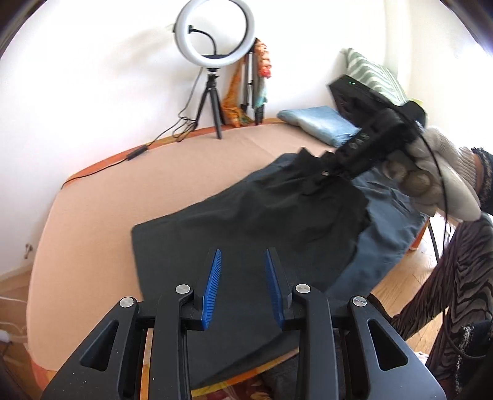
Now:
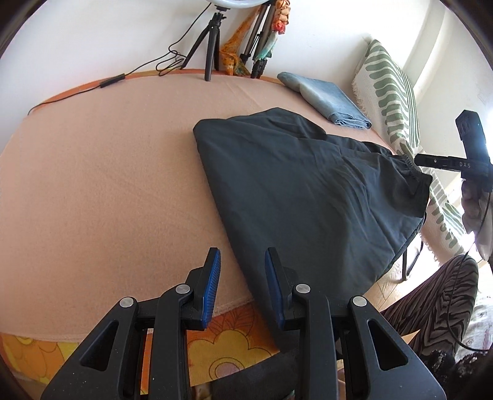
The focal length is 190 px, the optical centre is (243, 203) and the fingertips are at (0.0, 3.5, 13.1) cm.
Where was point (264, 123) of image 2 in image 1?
[277, 173]
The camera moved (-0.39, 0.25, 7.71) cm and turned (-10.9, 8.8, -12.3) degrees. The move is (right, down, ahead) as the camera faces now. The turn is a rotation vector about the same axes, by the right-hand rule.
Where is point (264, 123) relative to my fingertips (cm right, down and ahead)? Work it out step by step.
Match in image 1: (277, 173)
Lens distortion: too large to triangulate
Depth ≈ 26.2 cm
Right of the camera ≈ 3.1 cm
Down from the camera ≈ -11.8 cm
Offset = (right, down, depth) − fingertips = (3.1, -11.8, 26.2) − (0.0, 3.5, 13.1) = (3.1, -15.3, 13.1) cm
Between the fingers? no
